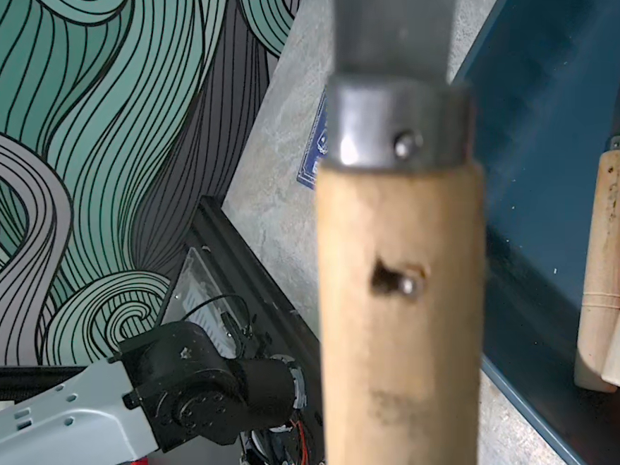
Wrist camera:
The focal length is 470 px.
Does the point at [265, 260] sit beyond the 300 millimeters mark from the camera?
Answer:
yes
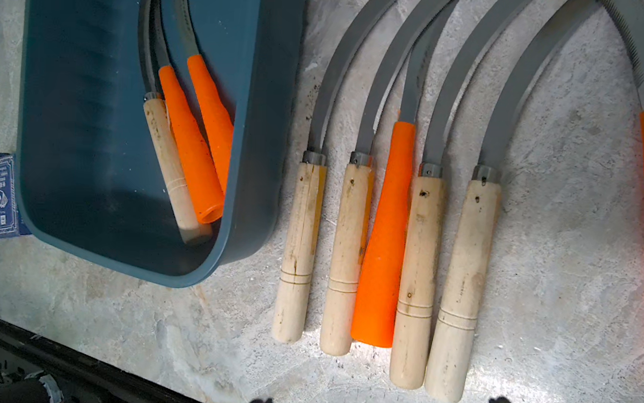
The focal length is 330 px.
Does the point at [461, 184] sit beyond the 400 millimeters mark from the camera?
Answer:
no
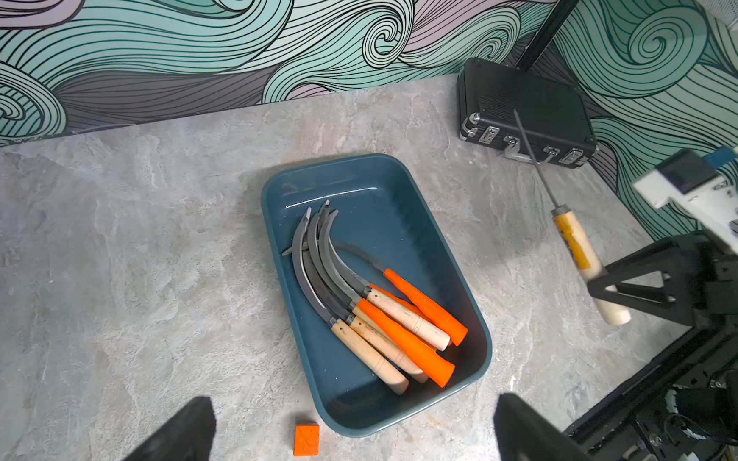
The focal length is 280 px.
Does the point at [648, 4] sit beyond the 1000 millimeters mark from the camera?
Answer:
no
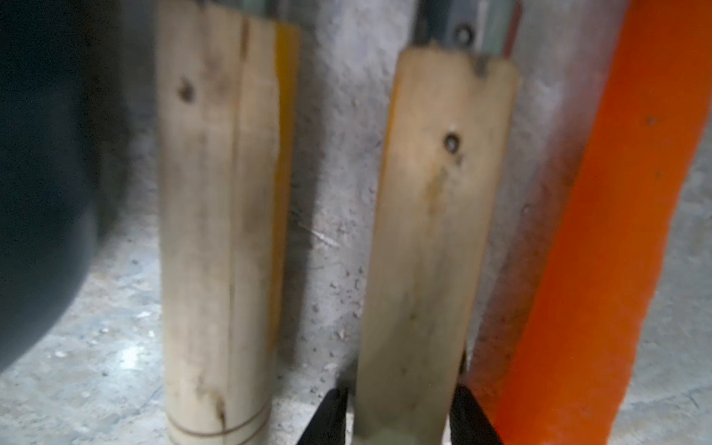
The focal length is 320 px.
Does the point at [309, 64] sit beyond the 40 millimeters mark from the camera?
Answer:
yes
